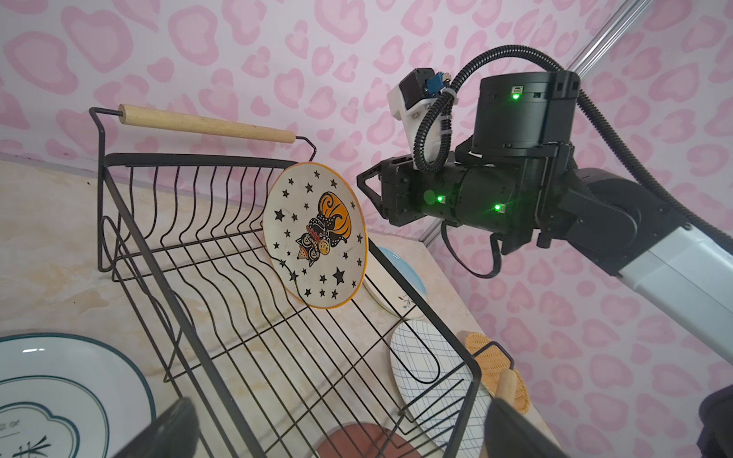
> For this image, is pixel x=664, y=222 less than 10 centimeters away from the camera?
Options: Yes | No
No
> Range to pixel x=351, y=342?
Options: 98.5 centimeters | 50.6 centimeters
50.6 centimeters
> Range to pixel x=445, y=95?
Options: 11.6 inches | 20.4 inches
11.6 inches
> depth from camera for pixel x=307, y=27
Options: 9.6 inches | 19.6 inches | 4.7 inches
19.6 inches
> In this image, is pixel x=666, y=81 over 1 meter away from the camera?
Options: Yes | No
No
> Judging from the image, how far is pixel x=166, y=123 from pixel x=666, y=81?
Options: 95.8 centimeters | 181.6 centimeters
95.8 centimeters
